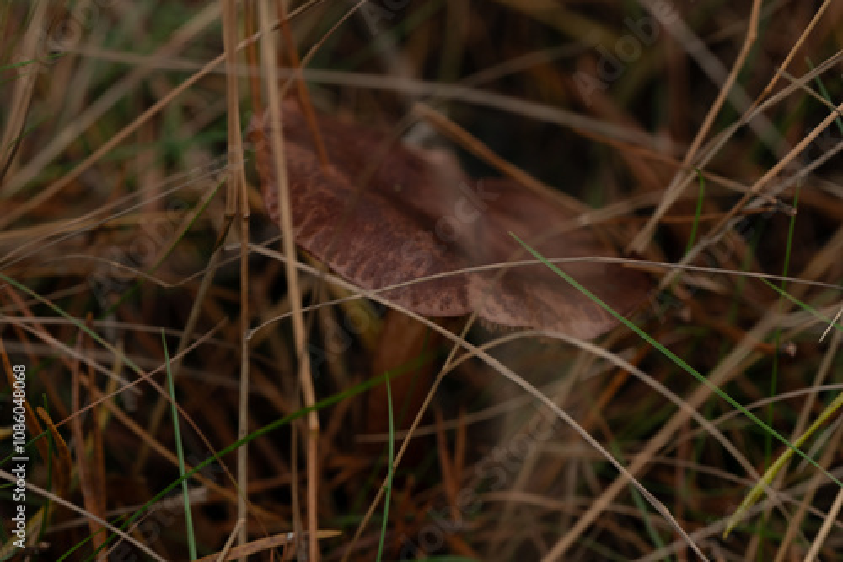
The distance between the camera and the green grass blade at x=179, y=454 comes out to 23.8 centimeters.
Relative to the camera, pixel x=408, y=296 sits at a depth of 24.3 centimeters.
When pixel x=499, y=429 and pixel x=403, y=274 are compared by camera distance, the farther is pixel x=499, y=429.
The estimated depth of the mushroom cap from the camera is 26.3 centimeters.
